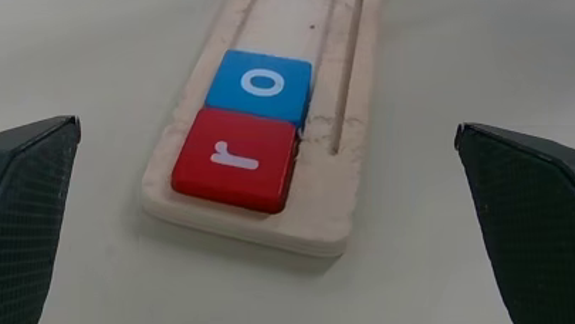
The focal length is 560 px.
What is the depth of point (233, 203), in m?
0.14
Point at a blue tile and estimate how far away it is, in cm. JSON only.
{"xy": [256, 84], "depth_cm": 16.8}
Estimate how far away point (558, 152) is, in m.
0.08
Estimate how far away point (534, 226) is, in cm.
7.7
